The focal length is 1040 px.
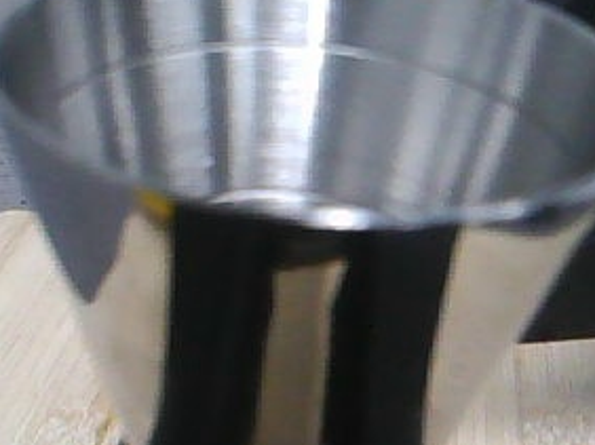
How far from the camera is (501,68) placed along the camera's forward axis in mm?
92

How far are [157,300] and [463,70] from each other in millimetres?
43

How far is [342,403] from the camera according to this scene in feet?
0.225

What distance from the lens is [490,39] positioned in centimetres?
9.3

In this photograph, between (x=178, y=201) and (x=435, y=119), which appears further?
(x=435, y=119)

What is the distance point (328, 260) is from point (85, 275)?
0.061ft

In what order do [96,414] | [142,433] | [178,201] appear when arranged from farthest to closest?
[96,414]
[142,433]
[178,201]

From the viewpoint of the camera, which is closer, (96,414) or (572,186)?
(572,186)

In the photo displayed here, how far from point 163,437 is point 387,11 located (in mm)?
44

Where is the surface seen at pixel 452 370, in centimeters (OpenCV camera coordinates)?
(1.0, 1.0, 7.0)

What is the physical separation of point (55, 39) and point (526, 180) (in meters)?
0.042

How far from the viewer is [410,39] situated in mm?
96

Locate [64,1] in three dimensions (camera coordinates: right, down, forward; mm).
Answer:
(-19, -18, 85)

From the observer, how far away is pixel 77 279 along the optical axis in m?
0.071

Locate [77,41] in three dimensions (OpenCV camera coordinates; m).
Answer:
(-0.018, -0.015, 0.086)

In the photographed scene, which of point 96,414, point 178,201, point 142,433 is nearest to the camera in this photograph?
point 178,201

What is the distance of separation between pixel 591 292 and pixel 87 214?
0.617ft

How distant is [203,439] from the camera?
0.073 meters

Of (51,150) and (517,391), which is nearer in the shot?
(51,150)

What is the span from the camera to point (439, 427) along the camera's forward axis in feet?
0.257

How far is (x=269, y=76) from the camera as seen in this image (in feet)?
0.323

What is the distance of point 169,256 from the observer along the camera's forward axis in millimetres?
60

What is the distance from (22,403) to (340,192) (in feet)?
0.636
